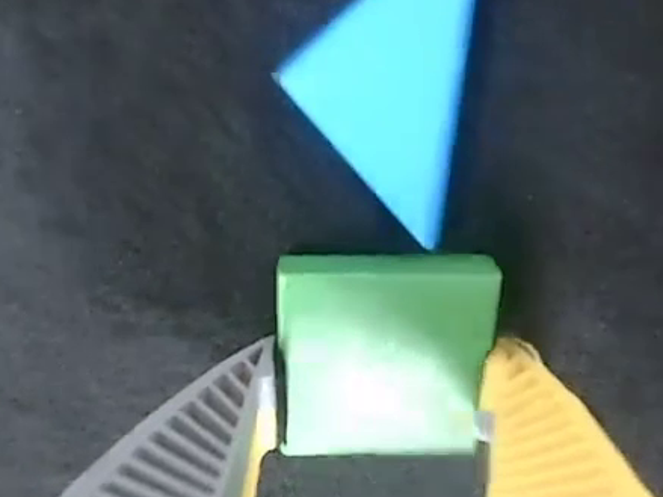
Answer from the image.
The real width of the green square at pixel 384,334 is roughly 0.036m.
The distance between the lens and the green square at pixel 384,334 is 0.118m.
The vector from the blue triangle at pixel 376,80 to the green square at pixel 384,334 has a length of 0.043m.
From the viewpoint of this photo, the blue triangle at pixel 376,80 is 0.111m away.
